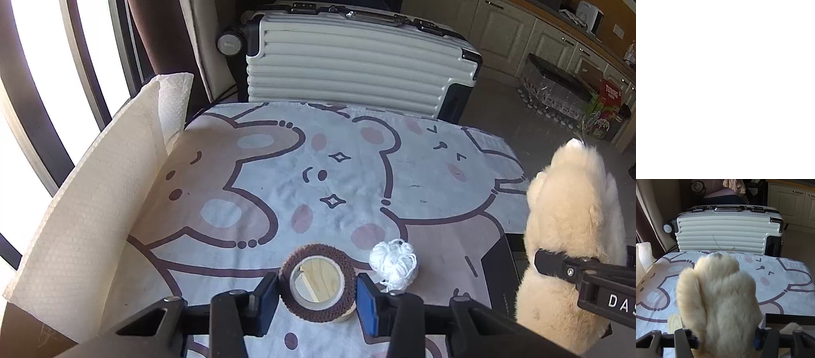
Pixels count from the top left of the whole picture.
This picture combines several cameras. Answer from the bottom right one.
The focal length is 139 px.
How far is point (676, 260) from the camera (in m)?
0.61
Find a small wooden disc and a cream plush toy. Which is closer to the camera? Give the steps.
Small wooden disc: at (674, 323), depth ≈ 36.0 cm
Cream plush toy: at (719, 301), depth ≈ 10.3 cm
Comparison: 10.3 < 36.0
Answer: cream plush toy
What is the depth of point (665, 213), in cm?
58.3
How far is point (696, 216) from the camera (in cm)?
52.2
